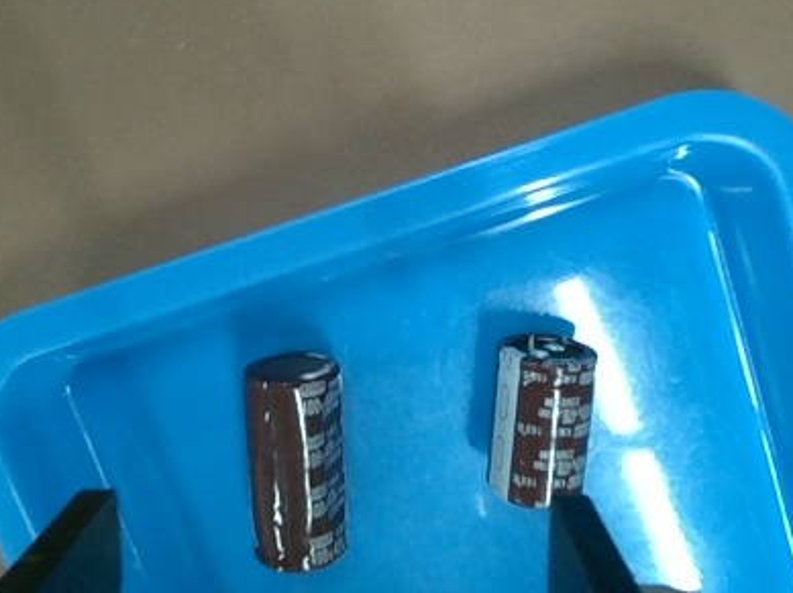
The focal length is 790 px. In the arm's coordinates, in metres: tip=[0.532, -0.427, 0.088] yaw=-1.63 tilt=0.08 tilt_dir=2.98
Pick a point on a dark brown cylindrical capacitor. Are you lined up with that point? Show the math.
Dark brown cylindrical capacitor: at (292, 388)
Going straight down, the gripper lands at: (354, 387)
Offset right in the image: about -0.016 m
Offset up in the image: about 0.011 m
Image right, in the arm's axes = (cos(yaw), sin(yaw)) = (cos(-1.63), sin(-1.63)) = (-0.059, -0.998)
Image up, in the arm's axes = (-sin(yaw), cos(yaw)) = (0.998, -0.059)
Move = offset right * image right + offset up * image up = -0.016 * (-0.059, -0.998) + 0.011 * (0.998, -0.059) = (0.012, 0.015) m
New position = tip + move = (0.532, -0.427) + (0.012, 0.015) = (0.544, -0.412) m
Length of the move = sqrt(0.012^2 + 0.015^2) = 0.019 m
Lined up (within 0.02 m)? 0.019 < 0.02, so yes
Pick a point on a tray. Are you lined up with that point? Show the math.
Tray: at (665, 233)
Going straight down, the gripper lands at: (354, 387)
Offset right in the image: about 0.098 m
Offset up in the image: about 0.049 m
Image right, in the arm's axes = (cos(yaw), sin(yaw)) = (cos(-1.63), sin(-1.63)) = (-0.059, -0.998)
Image up, in the arm's axes = (-sin(yaw), cos(yaw)) = (0.998, -0.059)
Move = offset right * image right + offset up * image up = 0.098 * (-0.059, -0.998) + 0.049 * (0.998, -0.059) = (0.043, -0.101) m
New position = tip + move = (0.532, -0.427) + (0.043, -0.101) = (0.575, -0.528) m
Length of the move = sqrt(0.043^2 + (-0.101)^2) = 0.110 m
Lined up (within 0.02 m)? 0.110 >= 0.02, so no
